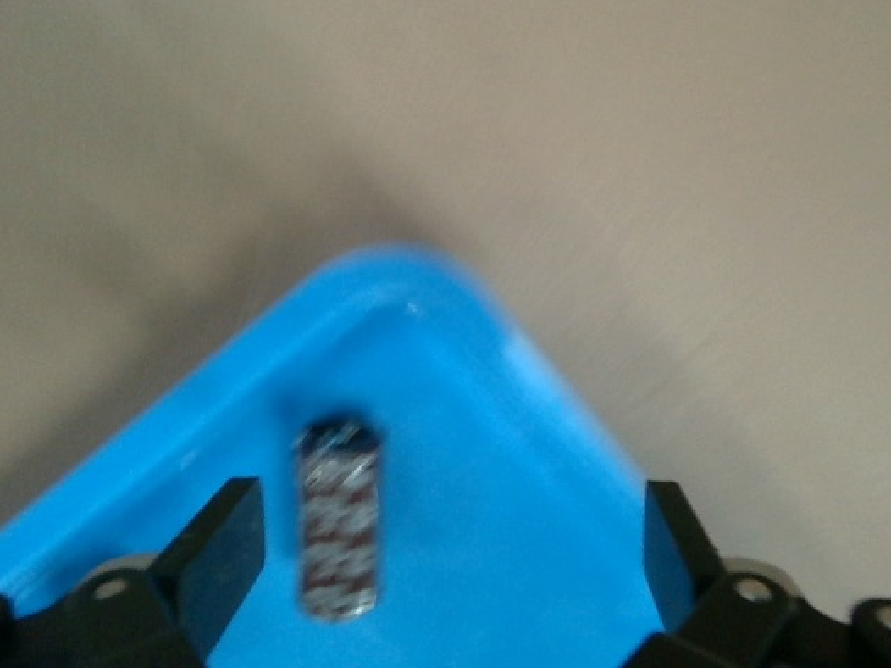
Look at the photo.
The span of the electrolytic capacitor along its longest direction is 7.2 centimeters.
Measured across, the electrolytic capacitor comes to 2.6 centimeters.
